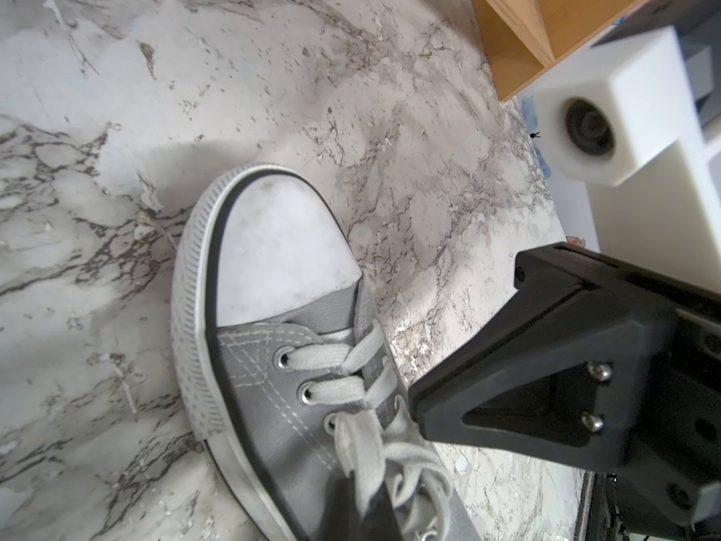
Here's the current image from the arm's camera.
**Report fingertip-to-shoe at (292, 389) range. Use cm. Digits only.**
4.6

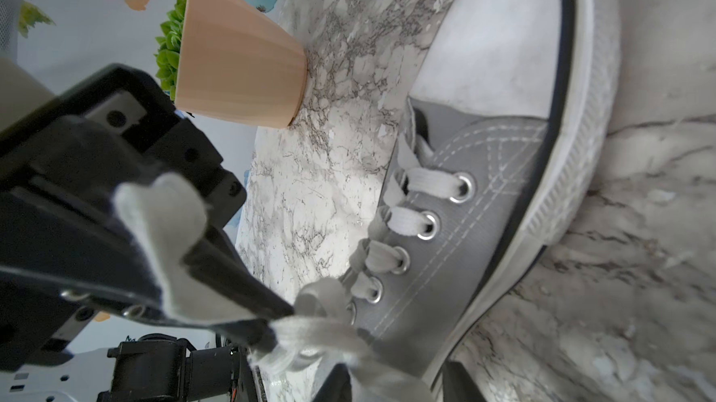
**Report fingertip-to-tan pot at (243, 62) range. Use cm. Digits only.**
32.9

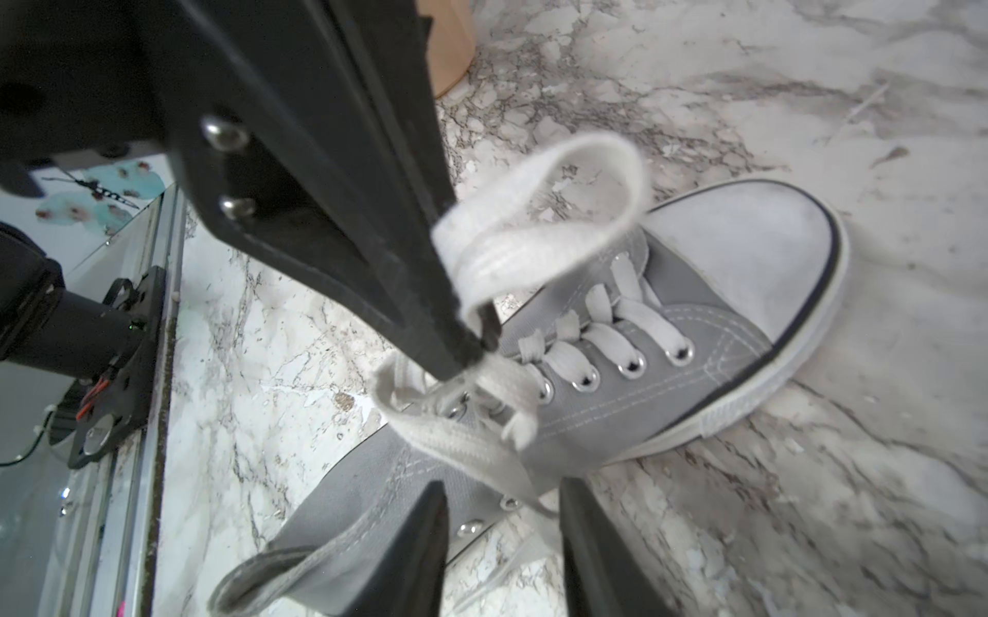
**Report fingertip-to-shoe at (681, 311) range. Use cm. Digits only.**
8.3

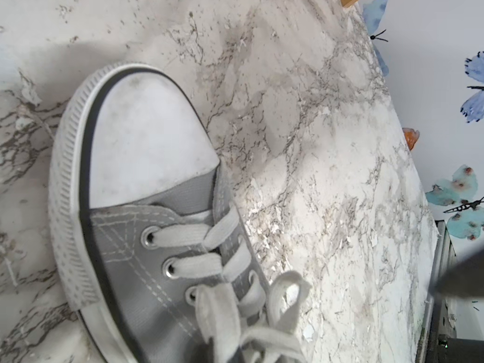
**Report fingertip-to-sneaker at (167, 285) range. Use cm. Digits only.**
4.4

